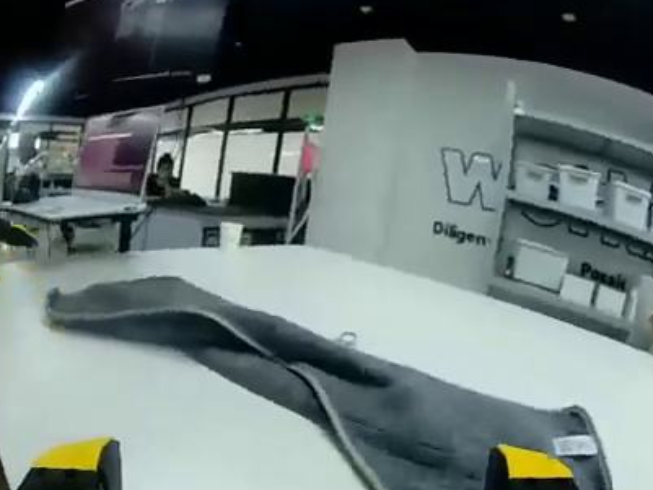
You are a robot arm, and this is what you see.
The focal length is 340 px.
* **more distant: pixel 233,100 or the towel at 404,417:** Pixel 233,100
* **pixel 546,438 camera range:** 27.0 cm
* **Euclidean pixel 381,378–the towel at 404,417:** 5.5 cm
* **depth of pixel 556,144:** 221.3 cm
